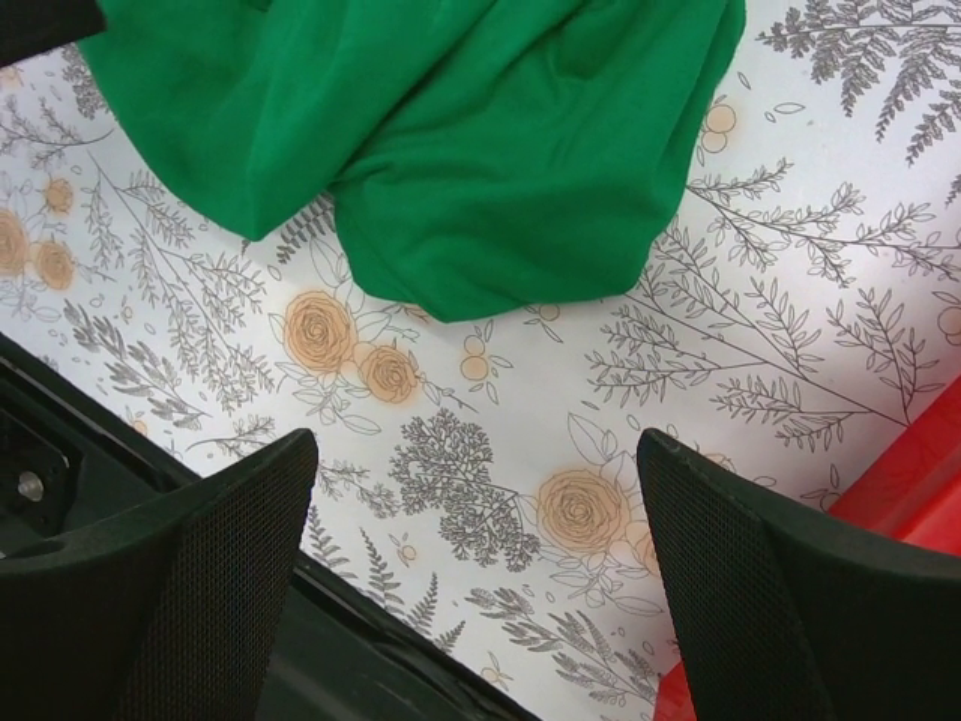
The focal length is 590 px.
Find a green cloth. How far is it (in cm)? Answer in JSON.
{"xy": [499, 146], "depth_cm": 20.3}
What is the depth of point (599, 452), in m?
0.25
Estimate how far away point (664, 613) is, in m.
0.25
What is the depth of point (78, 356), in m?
0.34
